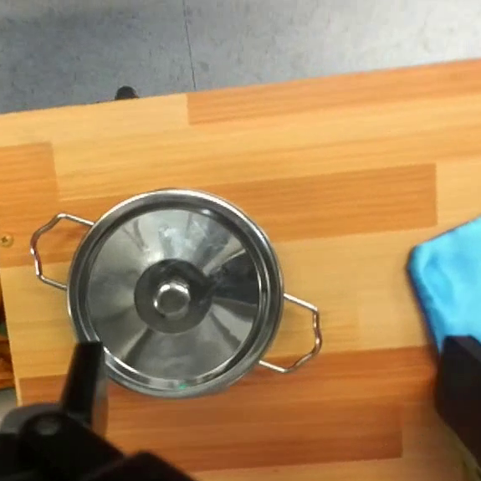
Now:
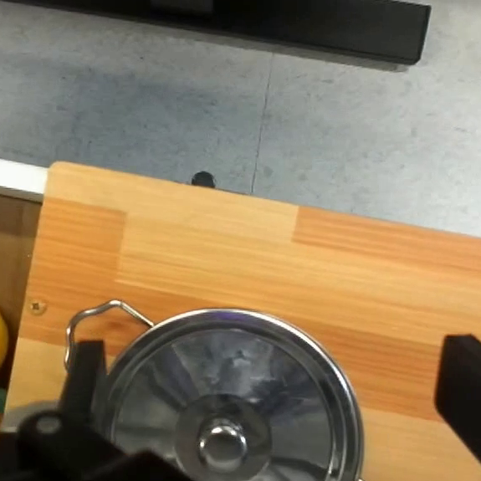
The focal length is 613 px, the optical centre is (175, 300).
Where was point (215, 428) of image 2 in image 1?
[162, 287]
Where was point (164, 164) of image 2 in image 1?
[105, 89]
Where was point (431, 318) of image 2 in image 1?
[319, 152]
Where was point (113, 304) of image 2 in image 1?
[59, 218]
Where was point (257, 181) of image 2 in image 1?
[197, 80]
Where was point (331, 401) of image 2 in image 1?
[245, 240]
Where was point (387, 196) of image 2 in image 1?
[322, 55]
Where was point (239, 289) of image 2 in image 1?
[159, 176]
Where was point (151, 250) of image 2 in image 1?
[79, 166]
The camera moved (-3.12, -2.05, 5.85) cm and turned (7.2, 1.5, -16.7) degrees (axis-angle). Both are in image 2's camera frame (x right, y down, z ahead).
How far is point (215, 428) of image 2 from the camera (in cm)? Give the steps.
Match in image 1: (162, 287)
Lens distortion: small
With the camera's turn undone = (162, 287) rotated by (-7.2, -1.5, 16.7) degrees = (139, 358)
Shift in x = 139 - 215 = -76 px
Pixels from centre = 139 - 175 = -36 px
Depth = (focal length * move right - pixels from centre * move ahead) / shift = (613 * (-3.12) - (-36) * 5.85) / (-76) = (-1912.56 - (-210.6)) / (-76) = -1701.96 / (-76) = 22.4 cm
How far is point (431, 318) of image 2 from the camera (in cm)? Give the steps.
Match in image 1: (319, 152)
Lens distortion: small
With the camera's turn undone = (319, 152) rotated by (-7.2, -1.5, 16.7) degrees = (325, 275)
Shift in x = 325 - 431 = -106 px
Pixels from centre = 325 - 175 = 150 px
Depth = (focal length * move right - pixels from centre * move ahead) / shift = (613 * (-3.12) - 150 * 5.85) / (-106) = (-1912.56 - 877.5) / (-106) = -2790.06 / (-106) = 26.3 cm
